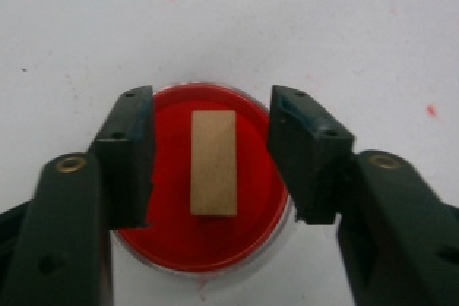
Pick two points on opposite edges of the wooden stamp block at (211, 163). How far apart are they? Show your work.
Actual span ≈ 1.6 cm
Edges: (192, 163), (236, 163)
Apparent span = 236 − 192 = 44 px
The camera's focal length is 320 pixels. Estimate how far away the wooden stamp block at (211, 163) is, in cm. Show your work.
Depth = focal length × actual span / apparent span = 320 × 1.6 / 44 = 11.6 cm
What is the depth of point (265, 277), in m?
0.128
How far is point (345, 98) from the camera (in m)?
0.144
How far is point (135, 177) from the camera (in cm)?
7.9
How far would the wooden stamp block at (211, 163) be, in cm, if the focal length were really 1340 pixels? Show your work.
Depth = focal length × actual span / apparent span = 1340 × 1.6 / 44 = 48.7 cm
